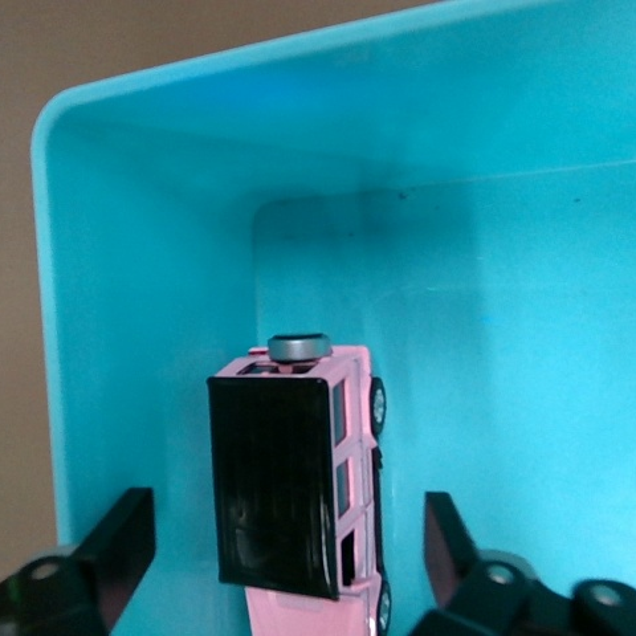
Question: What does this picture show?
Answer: It shows a pink toy jeep with a black roof inside a blue plastic bin, with a black gripper's fingers on either side of it.

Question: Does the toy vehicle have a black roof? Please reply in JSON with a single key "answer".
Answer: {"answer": "yes"}

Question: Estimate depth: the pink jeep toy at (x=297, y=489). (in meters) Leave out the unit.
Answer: 0.155

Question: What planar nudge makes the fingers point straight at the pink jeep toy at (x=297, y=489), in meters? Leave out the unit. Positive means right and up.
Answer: (+0.002, +0.009)

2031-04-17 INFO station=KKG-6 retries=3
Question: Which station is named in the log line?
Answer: The station named in the log line is KKG-6.

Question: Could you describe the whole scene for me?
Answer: A pink toy vehicle with a black roof and a spare wheel on its back sits in a bright blue plastic bin. Two black gripper fingers reach in from the bottom corners, on either side of the toy. Outside the bin, a plain brown surface is visible.

